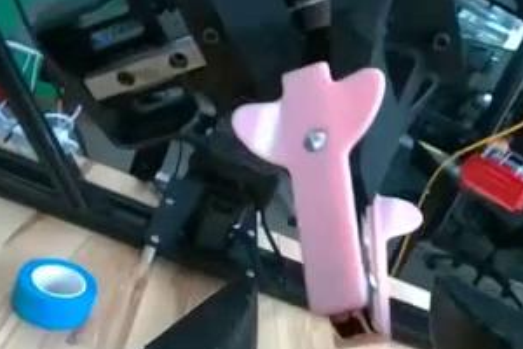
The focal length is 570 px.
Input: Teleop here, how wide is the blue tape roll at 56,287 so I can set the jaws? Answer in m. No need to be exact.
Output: About 0.06 m
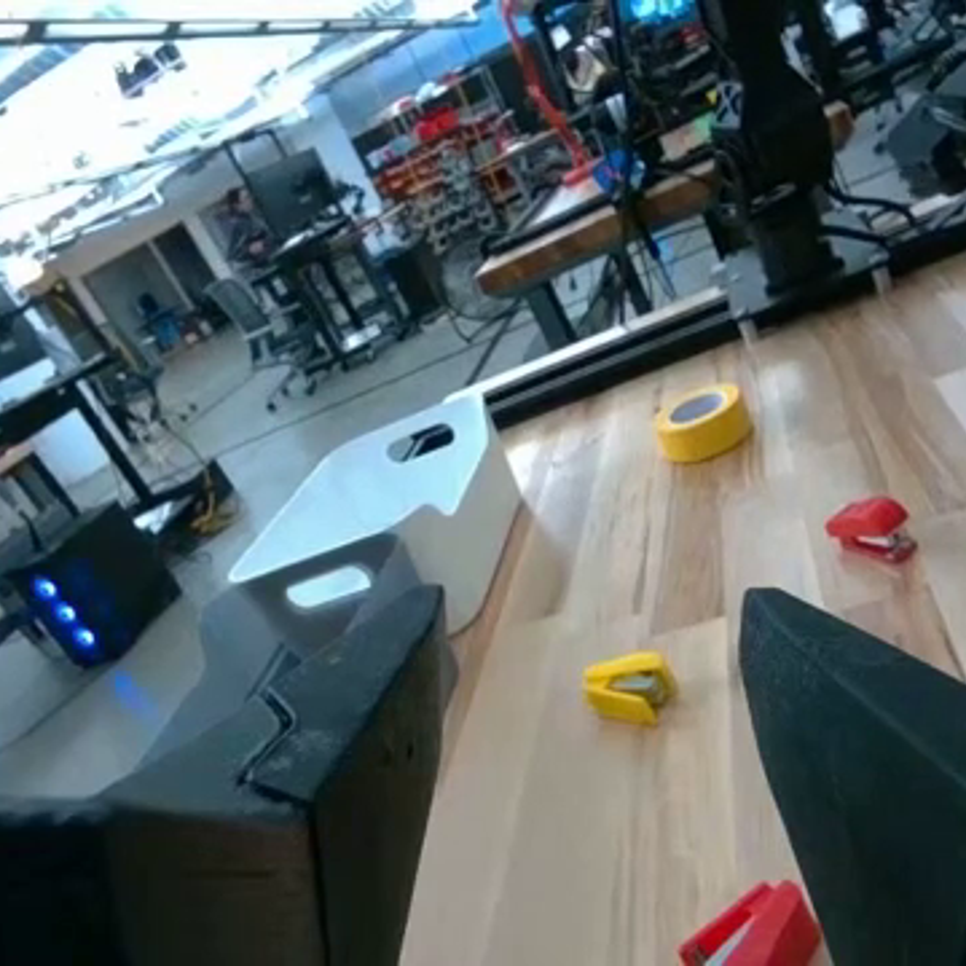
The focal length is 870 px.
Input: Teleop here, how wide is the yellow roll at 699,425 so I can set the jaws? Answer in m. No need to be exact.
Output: About 0.06 m
